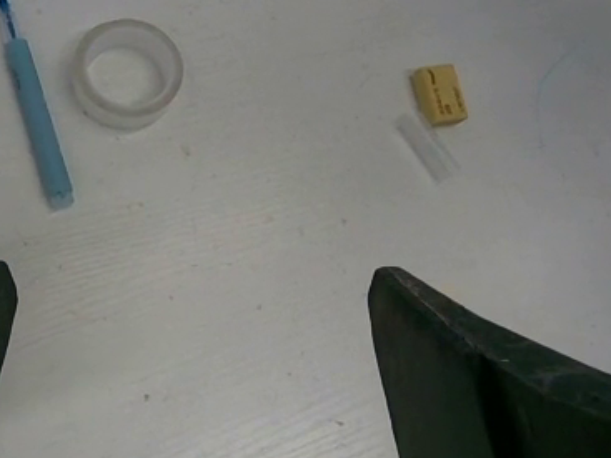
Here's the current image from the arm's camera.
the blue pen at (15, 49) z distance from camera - 30.2 centimetres
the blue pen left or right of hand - Left
